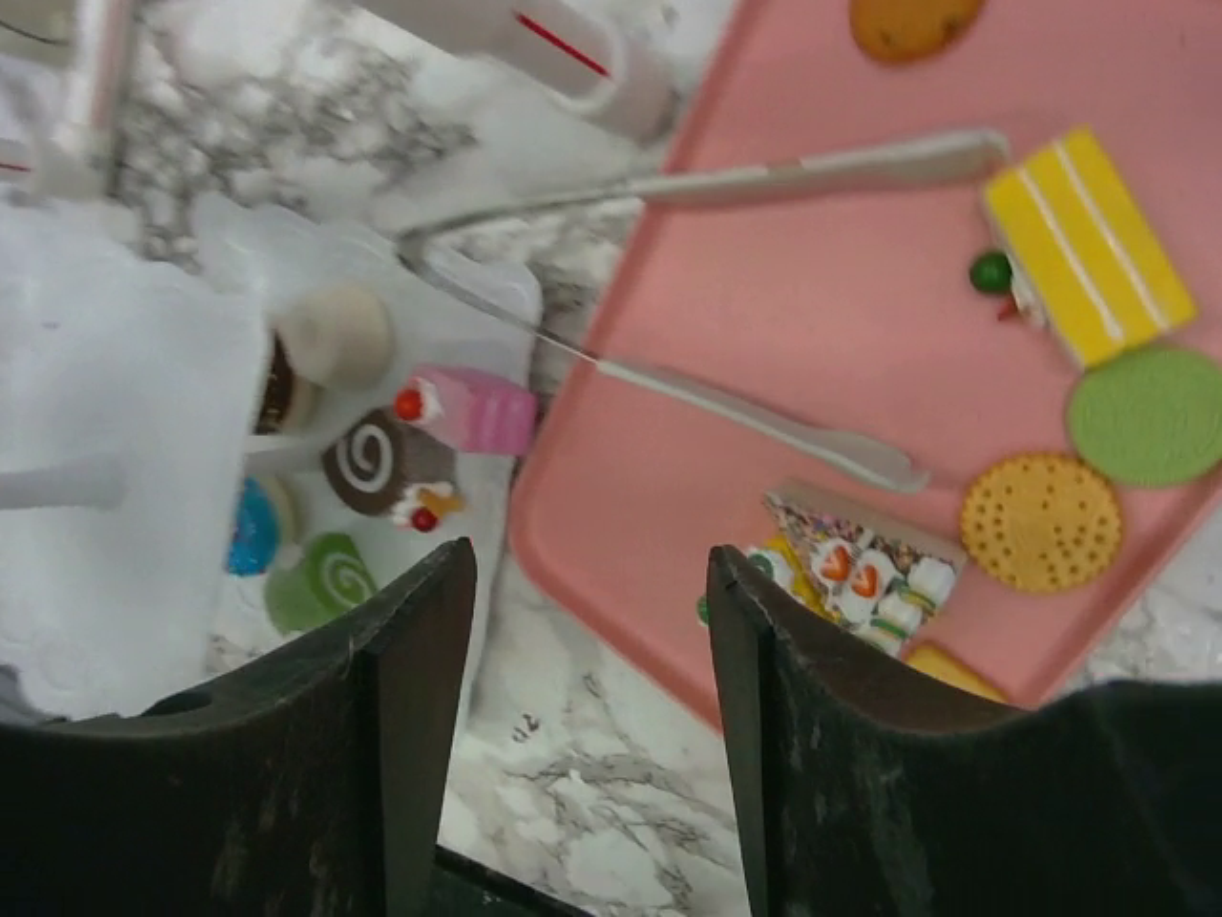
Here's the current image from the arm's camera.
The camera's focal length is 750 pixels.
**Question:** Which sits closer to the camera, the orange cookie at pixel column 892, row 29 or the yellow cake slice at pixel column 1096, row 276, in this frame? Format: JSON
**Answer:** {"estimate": "yellow cake slice"}

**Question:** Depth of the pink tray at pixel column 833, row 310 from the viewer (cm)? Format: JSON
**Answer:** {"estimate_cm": 28.0}

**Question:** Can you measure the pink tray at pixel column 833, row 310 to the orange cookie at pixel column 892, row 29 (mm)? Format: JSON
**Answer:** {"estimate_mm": 96}

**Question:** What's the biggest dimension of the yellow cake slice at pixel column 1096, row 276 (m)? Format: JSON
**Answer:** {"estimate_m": 0.063}

